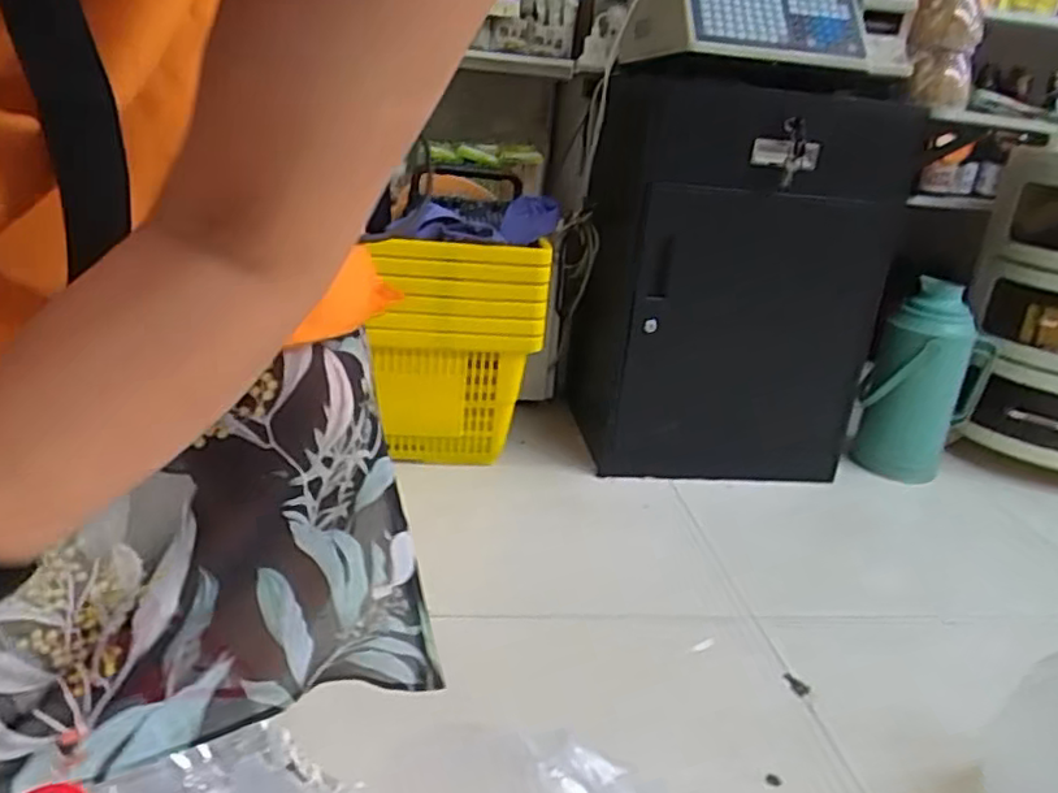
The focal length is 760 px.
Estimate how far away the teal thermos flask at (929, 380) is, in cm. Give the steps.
Endpoints: (962, 285), (890, 480)
True size ≈ 37.1 cm
Apparent size = √((962 − 890)² + (480 − 285)²) = 208 px
Depth = focal length × true size ÷ apparent size = 760 × 37.1 ÷ 208 = 135.6 cm
